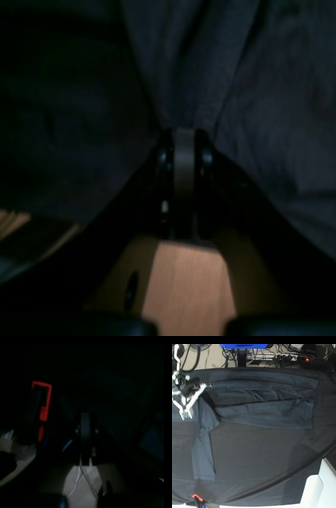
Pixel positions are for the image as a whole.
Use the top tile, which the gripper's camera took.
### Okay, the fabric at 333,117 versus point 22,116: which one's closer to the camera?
the fabric at 333,117

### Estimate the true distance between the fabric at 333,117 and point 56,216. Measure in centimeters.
21.2cm

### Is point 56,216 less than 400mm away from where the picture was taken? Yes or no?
yes

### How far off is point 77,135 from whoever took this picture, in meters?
0.186m

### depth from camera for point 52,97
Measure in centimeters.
18.1cm

